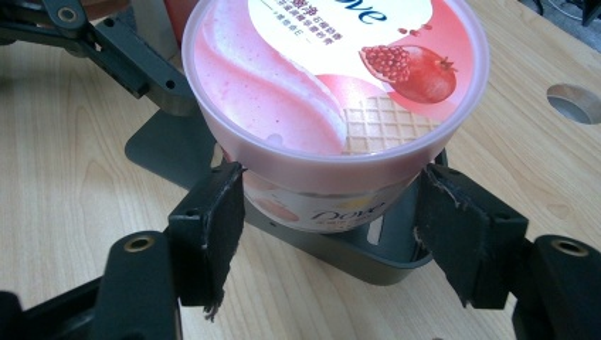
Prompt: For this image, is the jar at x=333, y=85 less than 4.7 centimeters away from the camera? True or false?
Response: False

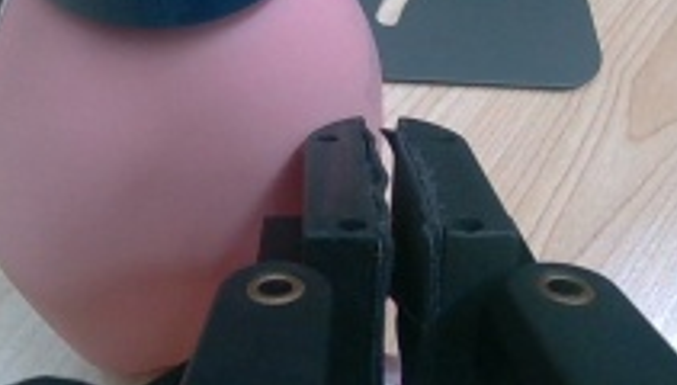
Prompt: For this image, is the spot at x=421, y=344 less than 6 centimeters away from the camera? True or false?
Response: False

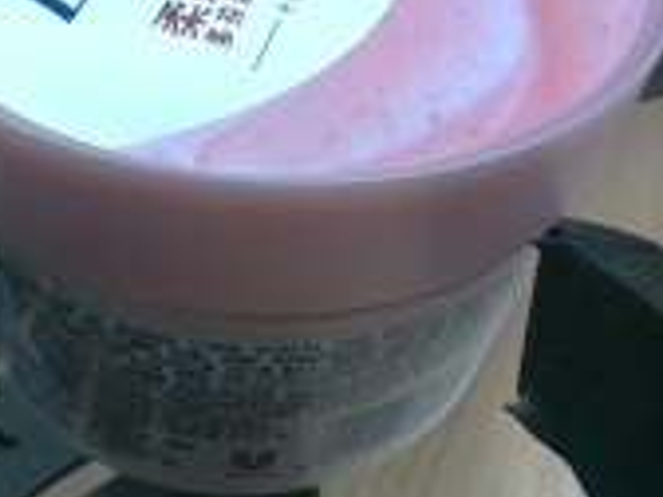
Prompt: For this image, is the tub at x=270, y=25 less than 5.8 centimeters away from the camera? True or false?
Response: False

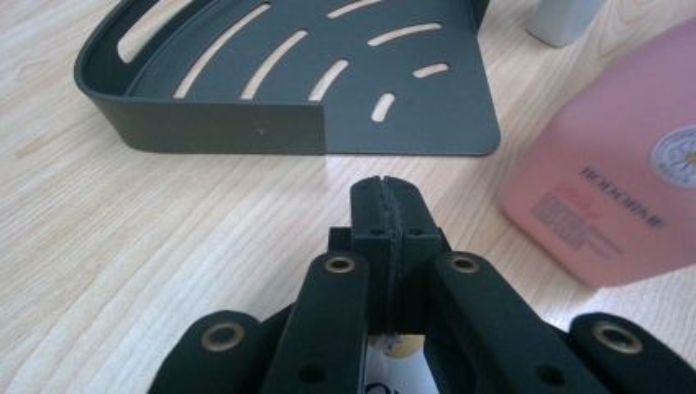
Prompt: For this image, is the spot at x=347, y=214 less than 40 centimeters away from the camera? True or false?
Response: True

